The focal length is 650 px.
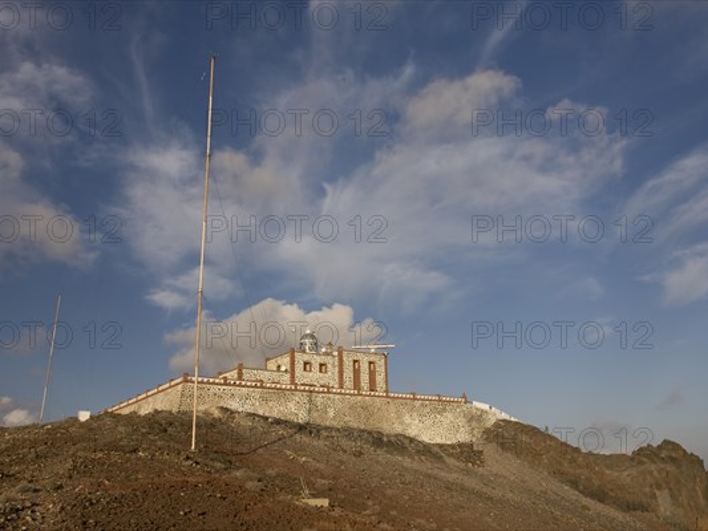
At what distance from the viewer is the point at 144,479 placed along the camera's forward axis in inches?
1071

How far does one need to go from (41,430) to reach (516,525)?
27.9 meters

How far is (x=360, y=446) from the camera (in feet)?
160

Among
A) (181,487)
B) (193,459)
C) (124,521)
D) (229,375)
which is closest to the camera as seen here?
(124,521)

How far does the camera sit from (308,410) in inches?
2083

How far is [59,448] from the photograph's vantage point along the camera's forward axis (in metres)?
31.8

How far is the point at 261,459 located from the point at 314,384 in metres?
21.4

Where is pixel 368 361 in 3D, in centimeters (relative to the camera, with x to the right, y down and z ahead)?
(138, 927, 6193)

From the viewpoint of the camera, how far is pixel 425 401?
58937 millimetres

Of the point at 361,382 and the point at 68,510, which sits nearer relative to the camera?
the point at 68,510

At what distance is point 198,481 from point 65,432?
12.3 meters

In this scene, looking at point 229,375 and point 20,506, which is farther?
point 229,375

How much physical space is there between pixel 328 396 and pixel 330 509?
82.8ft

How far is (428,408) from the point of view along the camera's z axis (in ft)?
193

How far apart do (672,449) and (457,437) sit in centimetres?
2562

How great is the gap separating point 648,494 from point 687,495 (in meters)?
6.44

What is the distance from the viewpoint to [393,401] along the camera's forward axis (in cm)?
5735

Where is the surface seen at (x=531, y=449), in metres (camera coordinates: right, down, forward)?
(16.38, 17.04, 60.21)

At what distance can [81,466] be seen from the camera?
91.0 feet

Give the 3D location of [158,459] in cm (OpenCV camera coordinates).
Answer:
(-939, 940, 3091)

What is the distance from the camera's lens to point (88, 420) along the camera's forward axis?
40.3 m

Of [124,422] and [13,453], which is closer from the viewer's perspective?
[13,453]

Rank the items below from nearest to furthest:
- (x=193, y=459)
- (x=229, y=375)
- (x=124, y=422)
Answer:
(x=193, y=459), (x=124, y=422), (x=229, y=375)
